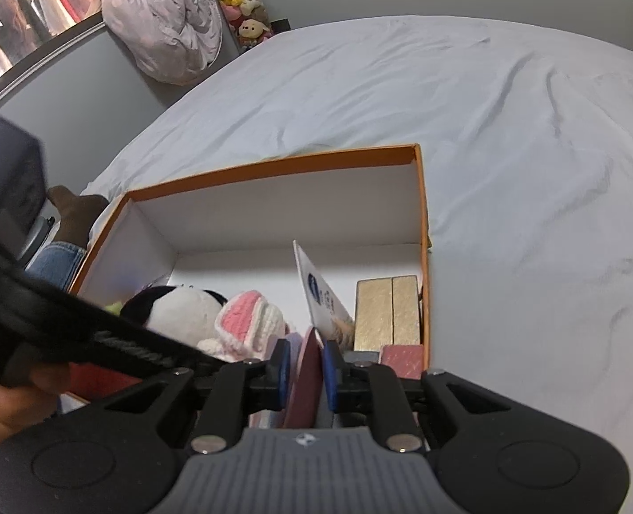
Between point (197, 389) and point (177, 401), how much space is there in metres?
0.011

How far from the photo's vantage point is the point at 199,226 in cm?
31.3

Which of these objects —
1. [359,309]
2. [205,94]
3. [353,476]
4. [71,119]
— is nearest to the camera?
[353,476]

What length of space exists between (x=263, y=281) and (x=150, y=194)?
144 mm

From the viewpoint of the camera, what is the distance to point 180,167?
48.7cm

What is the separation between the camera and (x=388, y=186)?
24.6cm

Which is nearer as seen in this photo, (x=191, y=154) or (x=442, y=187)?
(x=442, y=187)

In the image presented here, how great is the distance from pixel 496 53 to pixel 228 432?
79.7 cm

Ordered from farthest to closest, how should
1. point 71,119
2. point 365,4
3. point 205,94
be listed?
point 365,4 > point 71,119 > point 205,94

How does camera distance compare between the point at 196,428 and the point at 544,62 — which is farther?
the point at 544,62

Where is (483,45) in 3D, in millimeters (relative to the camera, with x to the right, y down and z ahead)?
(390, -494, 592)

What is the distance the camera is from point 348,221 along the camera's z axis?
0.915 feet

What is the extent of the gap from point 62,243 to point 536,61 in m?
0.974

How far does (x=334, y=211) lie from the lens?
0.273 m

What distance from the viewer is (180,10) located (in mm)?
1297

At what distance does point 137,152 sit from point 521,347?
751mm

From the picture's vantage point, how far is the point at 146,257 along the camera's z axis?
33.2cm

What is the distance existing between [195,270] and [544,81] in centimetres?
65.0

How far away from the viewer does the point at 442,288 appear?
0.251m

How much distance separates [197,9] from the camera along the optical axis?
139.9 cm

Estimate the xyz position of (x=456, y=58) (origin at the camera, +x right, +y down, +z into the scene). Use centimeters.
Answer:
(28.6, -40.6, 55.3)

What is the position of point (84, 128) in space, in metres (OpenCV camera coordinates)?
(-1.078, -0.621, 1.210)

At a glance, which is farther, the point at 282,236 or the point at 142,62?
the point at 142,62
